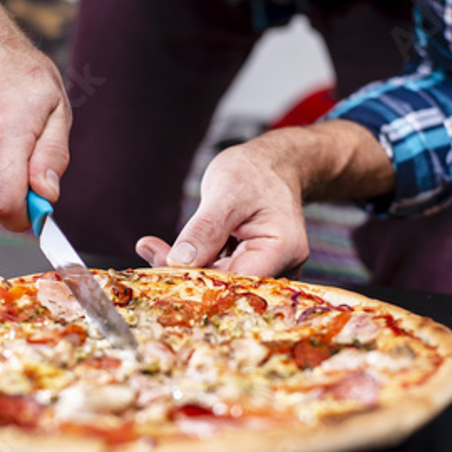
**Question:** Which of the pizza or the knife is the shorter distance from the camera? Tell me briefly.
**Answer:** Pretty sure it's the pizza.

